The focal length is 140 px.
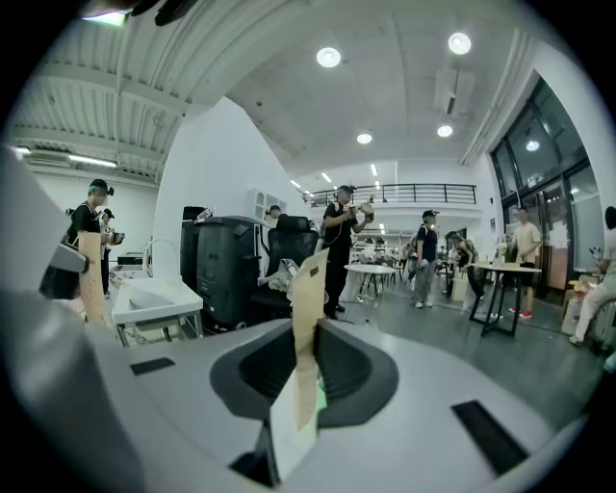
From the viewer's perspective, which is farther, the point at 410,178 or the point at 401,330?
the point at 410,178

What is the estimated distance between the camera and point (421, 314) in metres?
1.642

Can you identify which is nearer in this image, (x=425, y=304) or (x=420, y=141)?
(x=425, y=304)

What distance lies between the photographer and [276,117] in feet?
13.848

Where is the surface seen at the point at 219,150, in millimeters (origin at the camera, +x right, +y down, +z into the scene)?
(-1518, -1634, 1930)

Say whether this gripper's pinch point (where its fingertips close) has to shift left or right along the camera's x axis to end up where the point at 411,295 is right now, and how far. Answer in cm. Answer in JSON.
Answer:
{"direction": "right", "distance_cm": 203.2}

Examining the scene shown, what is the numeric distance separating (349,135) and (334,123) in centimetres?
78.9

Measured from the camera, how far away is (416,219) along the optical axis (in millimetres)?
4790

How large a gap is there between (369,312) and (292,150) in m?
7.096

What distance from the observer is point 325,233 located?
5.000ft

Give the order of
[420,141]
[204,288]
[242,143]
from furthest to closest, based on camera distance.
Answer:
[420,141]
[242,143]
[204,288]

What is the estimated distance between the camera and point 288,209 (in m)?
3.605

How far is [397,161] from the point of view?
5106 mm

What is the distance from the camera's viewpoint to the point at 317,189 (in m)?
7.157

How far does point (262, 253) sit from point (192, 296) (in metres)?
0.752

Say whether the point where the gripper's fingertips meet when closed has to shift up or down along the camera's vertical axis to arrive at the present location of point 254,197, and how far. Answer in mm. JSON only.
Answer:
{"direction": "up", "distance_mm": 993}

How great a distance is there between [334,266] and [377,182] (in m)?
6.632

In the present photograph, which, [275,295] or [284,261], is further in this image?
[284,261]

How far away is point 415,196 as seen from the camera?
15.514 ft

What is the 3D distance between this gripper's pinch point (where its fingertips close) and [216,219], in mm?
1232

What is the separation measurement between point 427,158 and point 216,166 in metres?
6.976

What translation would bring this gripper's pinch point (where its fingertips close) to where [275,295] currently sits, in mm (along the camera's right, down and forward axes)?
(-263, 316, 978)

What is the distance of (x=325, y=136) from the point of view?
197.56 inches

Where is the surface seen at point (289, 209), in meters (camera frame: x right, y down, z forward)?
(-0.542, -0.989, 3.621)

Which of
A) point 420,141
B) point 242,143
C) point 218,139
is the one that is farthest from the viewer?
point 420,141

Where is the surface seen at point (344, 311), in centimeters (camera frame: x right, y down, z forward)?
(45.1, 85.2, 182.3)

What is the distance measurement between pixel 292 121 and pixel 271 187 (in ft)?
11.879
